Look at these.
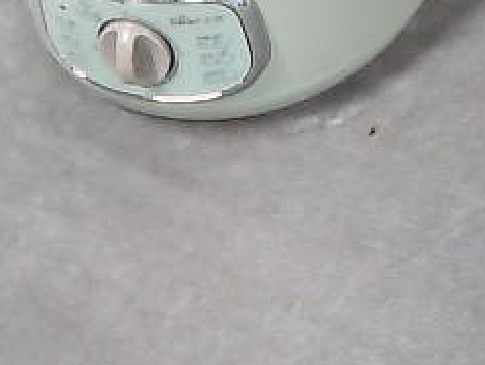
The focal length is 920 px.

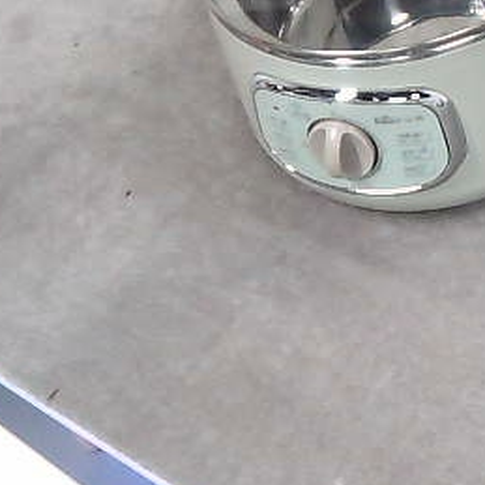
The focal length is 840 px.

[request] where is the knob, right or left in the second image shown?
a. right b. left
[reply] a. right
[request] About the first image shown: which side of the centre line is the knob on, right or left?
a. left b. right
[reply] a. left
